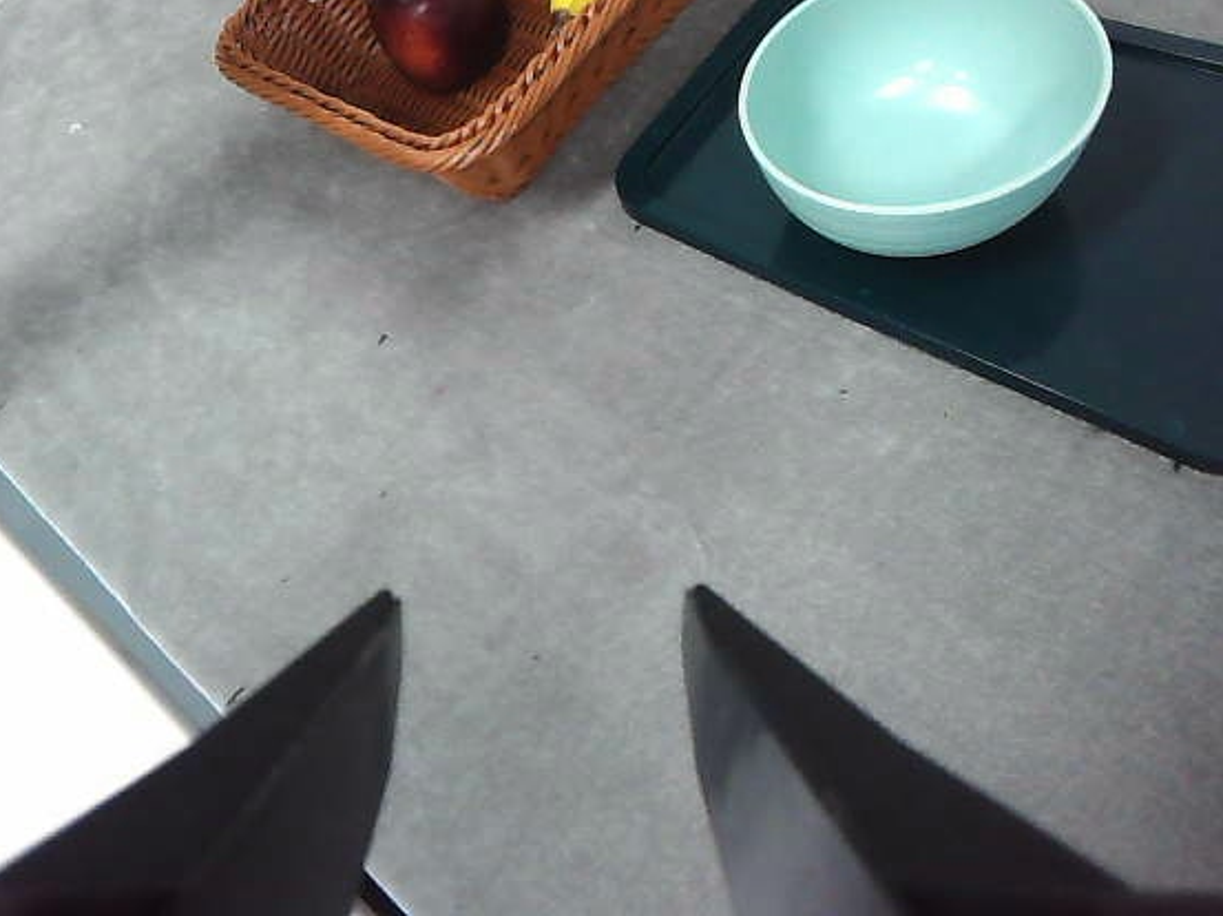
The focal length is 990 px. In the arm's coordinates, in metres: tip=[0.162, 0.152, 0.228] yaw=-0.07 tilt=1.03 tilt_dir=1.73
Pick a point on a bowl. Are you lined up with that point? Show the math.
Bowl: at (925, 98)
Going straight down, the gripper lands at: (794, 894)
Error right in the picture ≈ 0.094 m
Error up in the picture ≈ 0.277 m
Picture right, in the arm's axes = (cos(yaw), sin(yaw)) = (cos(-0.07), sin(-0.07)) = (0.998, -0.070)
Picture up, in the arm's axes = (-sin(yaw), cos(yaw)) = (0.070, 0.998)
Move = error right · picture right + error up · picture up = 0.094 · (0.998, -0.070) + 0.277 · (0.070, 0.998) = (0.113, 0.270) m
Goal = tip + move = (0.162, 0.152) + (0.113, 0.270) = (0.275, 0.422) m
Length of the move = √(0.113² + 0.270²) = 0.293 m
Lined up (within 0.02 m)? 0.293 ≥ 0.02, so no
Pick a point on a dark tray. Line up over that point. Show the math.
Dark tray: at (1091, 308)
Going straight down, the gripper lands at: (794, 894)
Error right in the picture ≈ 0.125 m
Error up in the picture ≈ 0.173 m
Picture right, in the arm's axes = (cos(yaw), sin(yaw)) = (cos(-0.07), sin(-0.07)) = (0.998, -0.070)
Picture up, in the arm's axes = (-sin(yaw), cos(yaw)) = (0.070, 0.998)
Move = error right · picture right + error up · picture up = 0.125 · (0.998, -0.070) + 0.173 · (0.070, 0.998) = (0.137, 0.164) m
Goal = tip + move = (0.162, 0.152) + (0.137, 0.164) = (0.299, 0.316) m
Length of the move = √(0.137² + 0.164²) = 0.214 m
Lined up to begin with (within 0.02 m)? 0.214 ≥ 0.02, so no
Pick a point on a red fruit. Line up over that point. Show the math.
Red fruit: at (438, 14)
Going straight down, the gripper lands at: (794, 894)
Error right in the picture ≈ -0.100 m
Error up in the picture ≈ 0.358 m
Picture right, in the arm's axes = (cos(yaw), sin(yaw)) = (cos(-0.07), sin(-0.07)) = (0.998, -0.070)
Picture up, in the arm's axes = (-sin(yaw), cos(yaw)) = (0.070, 0.998)
Move = error right · picture right + error up · picture up = -0.100 · (0.998, -0.070) + 0.358 · (0.070, 0.998) = (-0.075, 0.364) m
Goal = tip + move = (0.162, 0.152) + (-0.075, 0.364) = (0.087, 0.516) m
Length of the move = √((-0.075)² + 0.364²) = 0.372 m
Lined up to begin with (within 0.02 m)? 0.372 ≥ 0.02, so no
